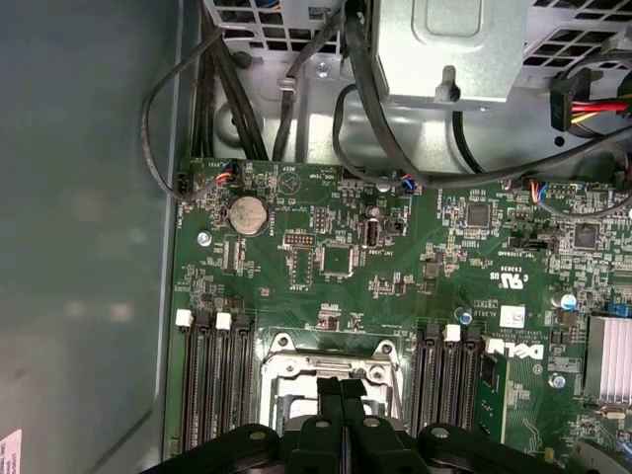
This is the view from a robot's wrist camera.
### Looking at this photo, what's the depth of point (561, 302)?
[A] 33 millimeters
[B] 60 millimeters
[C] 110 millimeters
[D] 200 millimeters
D

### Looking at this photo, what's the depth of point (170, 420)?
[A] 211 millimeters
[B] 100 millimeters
A

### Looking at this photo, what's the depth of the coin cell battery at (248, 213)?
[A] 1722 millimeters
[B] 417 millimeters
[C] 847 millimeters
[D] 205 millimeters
D

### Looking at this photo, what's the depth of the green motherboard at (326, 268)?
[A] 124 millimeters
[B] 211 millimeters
B

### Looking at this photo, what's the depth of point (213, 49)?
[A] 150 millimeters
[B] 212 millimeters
B

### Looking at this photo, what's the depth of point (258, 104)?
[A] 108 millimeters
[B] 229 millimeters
B

